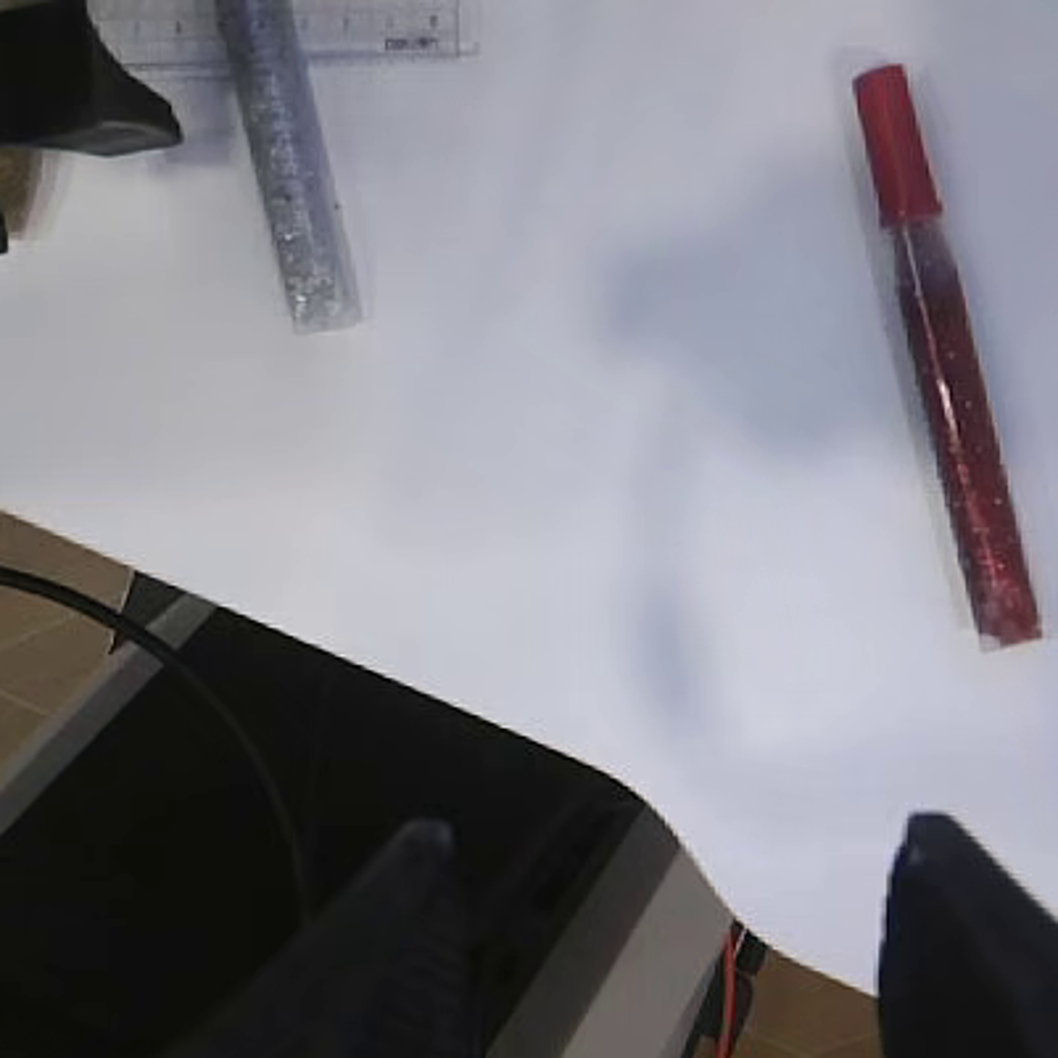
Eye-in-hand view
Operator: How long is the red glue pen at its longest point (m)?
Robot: 0.129 m.
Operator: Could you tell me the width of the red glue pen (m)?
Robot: 0.015 m.
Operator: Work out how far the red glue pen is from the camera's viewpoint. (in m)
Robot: 0.286 m.
